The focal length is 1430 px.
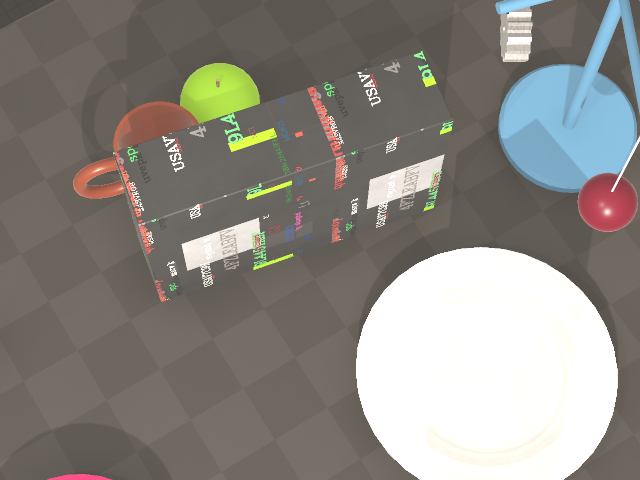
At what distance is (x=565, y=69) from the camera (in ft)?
3.754

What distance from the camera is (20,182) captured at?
1119mm

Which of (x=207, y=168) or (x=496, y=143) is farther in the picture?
(x=496, y=143)

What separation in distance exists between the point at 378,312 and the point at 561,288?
140 mm

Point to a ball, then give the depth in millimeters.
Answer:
[607, 202], 974 millimeters

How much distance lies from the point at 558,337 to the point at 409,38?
0.278 meters

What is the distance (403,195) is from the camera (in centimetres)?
106.5

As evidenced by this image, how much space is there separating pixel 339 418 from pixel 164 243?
19.2 cm

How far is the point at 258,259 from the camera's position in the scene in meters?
1.077

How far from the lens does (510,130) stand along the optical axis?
112.4cm

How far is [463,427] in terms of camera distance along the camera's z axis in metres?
1.049

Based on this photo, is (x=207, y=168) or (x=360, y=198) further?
(x=360, y=198)

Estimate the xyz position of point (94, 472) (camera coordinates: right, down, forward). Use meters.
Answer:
(-0.164, 0.169, 1.038)

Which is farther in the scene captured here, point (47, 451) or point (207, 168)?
point (47, 451)

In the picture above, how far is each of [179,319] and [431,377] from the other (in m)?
0.195

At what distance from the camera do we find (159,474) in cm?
103.8

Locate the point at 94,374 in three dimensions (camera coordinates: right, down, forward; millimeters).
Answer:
(-168, 100, 1064)

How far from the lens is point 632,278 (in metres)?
1.096

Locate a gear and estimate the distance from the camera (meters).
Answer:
(516, 35), 0.912 meters
